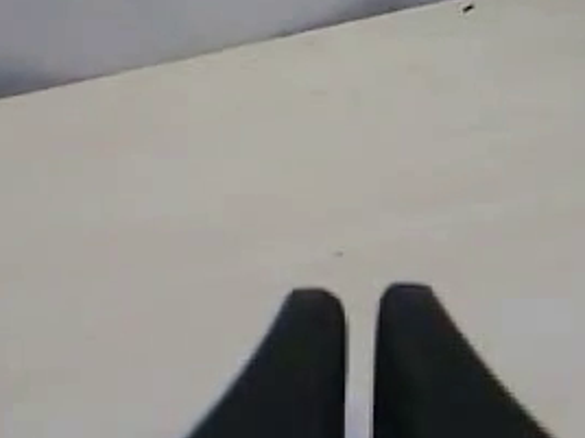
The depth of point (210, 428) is 8.6cm.
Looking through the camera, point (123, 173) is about 54.3cm away.
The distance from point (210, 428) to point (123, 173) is 46.6cm.
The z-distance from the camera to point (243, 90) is 57.4cm.
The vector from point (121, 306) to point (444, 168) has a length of 16.1cm.
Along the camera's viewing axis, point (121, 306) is 48.2cm out.
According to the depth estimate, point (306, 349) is 9.9cm from the camera.
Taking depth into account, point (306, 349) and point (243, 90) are 48.3cm apart.
